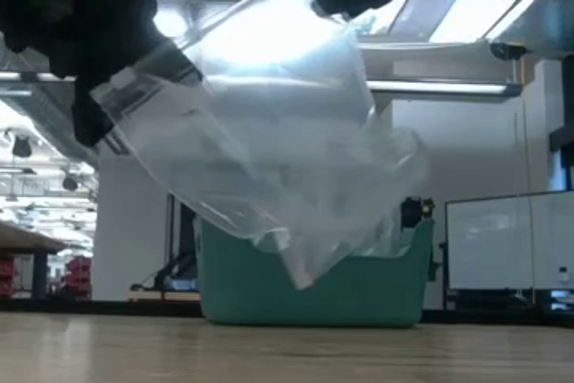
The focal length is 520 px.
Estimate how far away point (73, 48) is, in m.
0.376
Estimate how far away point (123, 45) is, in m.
0.329
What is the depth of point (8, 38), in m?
0.375
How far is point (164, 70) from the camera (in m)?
0.339
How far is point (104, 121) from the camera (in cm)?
43.5
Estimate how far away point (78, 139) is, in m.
0.424
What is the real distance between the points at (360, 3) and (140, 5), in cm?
15.6
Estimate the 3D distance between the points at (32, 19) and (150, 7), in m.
0.104
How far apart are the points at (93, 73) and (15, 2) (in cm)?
6.6
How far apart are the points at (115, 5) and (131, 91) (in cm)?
5.7
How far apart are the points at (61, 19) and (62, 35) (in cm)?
1.2
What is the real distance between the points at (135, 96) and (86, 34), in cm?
5.4
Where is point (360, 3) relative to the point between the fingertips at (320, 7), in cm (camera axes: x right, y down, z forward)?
2.9, -0.4, 0.5
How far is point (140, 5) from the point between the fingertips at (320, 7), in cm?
12.6
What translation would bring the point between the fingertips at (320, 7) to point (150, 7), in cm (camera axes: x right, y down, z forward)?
-12.8, -2.2, 4.8
